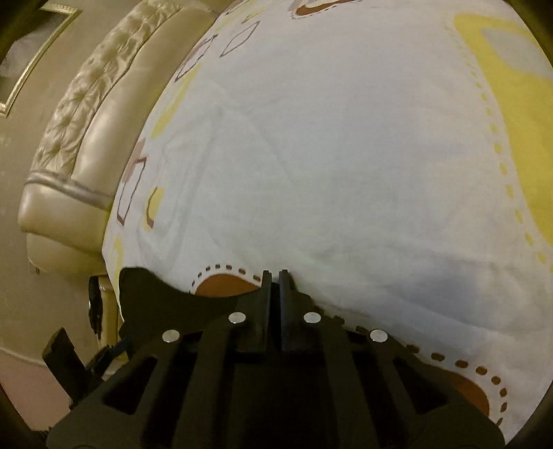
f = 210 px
(1) Depth reading at the surface at (x=340, y=152)?
(A) 11.2 cm
(B) 22.3 cm
Solution: A
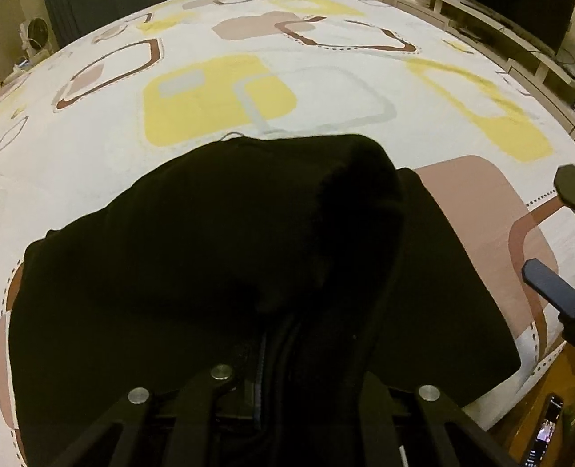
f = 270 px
(2) Depth reading at the surface at (x=394, y=90)?
(A) 29.7 cm
(B) 117.4 cm
(C) 59.0 cm
Solution: A
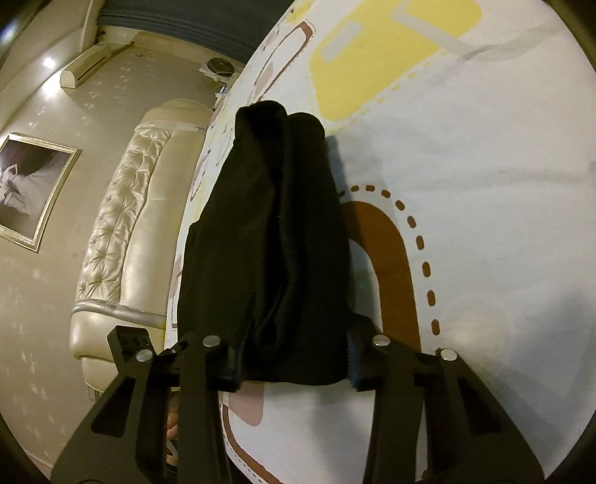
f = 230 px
(3) Depth reading at the surface at (x=124, y=99)?
(A) 988.7 cm
(B) 272.2 cm
(C) 518.7 cm
(D) 142.8 cm
Solution: D
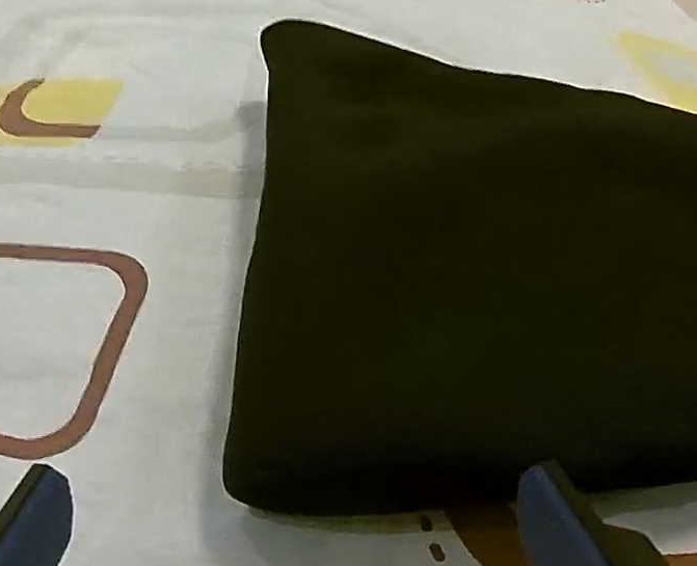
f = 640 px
(4) Depth reading at the surface at (x=367, y=428)?
(A) 16.6 cm
(B) 8.9 cm
(C) 31.2 cm
(D) 4.7 cm
Solution: A
